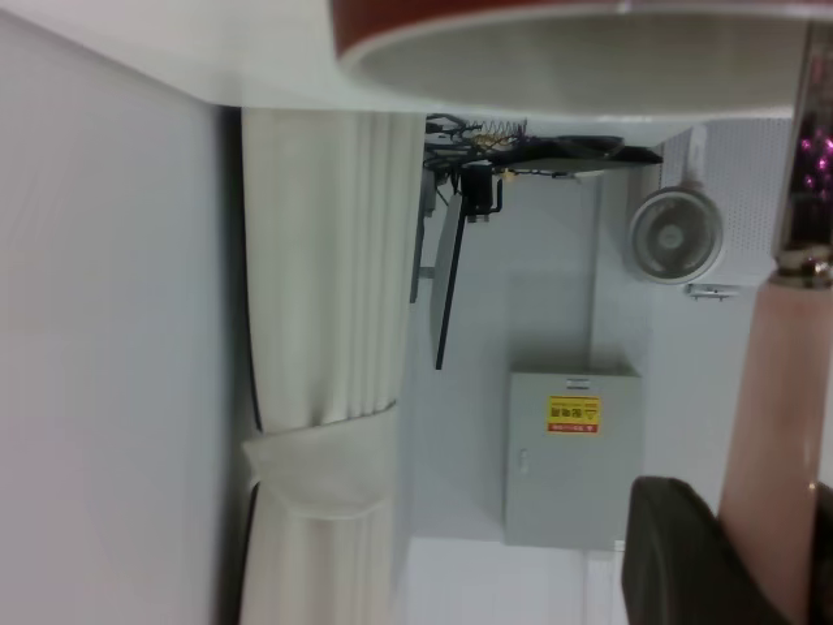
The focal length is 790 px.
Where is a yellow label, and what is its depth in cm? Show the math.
Pixel: (573, 413)
Opposite edges: (548, 414), (599, 416)
Size in the image = √((599 − 548)² + (416 − 414)²) = 51 px
Physical size ≈ 26.9 cm
Depth = focal length × physical size / size in the image = 790 × 26.9 / 51 = 416.7 cm
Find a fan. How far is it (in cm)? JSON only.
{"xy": [673, 237], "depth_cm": 281.2}
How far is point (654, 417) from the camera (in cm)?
416.1
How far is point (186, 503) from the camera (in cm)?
82.6
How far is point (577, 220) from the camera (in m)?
4.165
